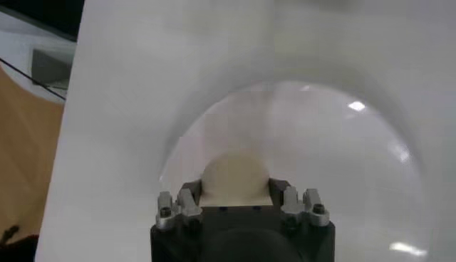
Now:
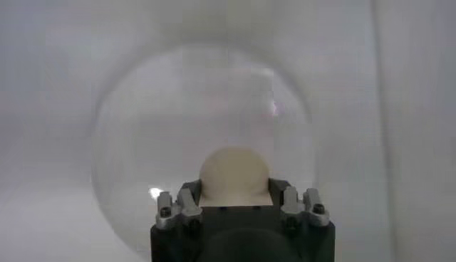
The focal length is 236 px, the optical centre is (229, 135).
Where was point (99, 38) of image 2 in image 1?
[194, 50]
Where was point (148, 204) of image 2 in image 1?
hidden
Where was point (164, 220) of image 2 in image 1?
on the gripper
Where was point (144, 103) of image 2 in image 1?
[230, 137]
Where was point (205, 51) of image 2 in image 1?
[315, 91]
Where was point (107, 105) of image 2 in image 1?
[190, 133]
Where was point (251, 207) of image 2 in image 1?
on the gripper
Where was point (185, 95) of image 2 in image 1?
[277, 136]
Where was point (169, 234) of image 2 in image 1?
on the gripper
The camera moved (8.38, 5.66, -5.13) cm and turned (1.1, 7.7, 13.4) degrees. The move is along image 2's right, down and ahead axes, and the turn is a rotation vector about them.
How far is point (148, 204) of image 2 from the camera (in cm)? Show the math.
Same point in image 1: hidden, so can't triangulate
Estimated depth: about 33.2 cm
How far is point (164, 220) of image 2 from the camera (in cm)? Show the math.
Same point in image 1: it moves with the camera, so can't triangulate
Estimated depth: about 14.7 cm
